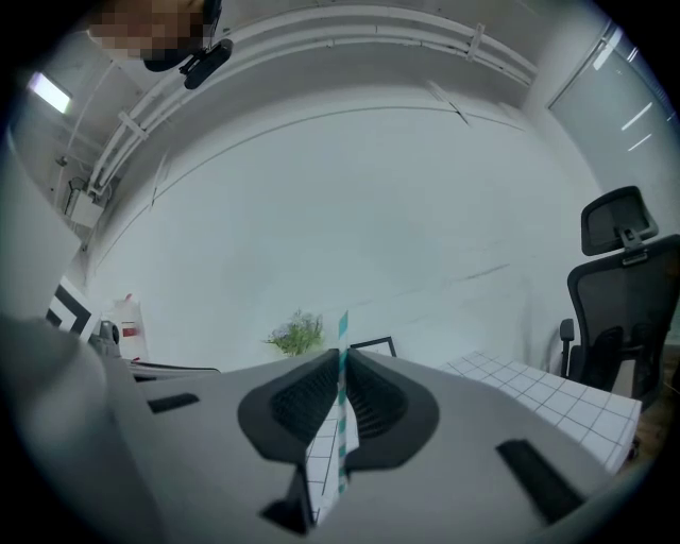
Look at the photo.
- depth reading for point 222,203 (metres): 0.733
- point 489,271 depth estimate (metres): 0.567
- point 414,356 observed depth (metres): 0.543
- extra camera distance point 239,209 compared to point 475,305 (metres): 0.161
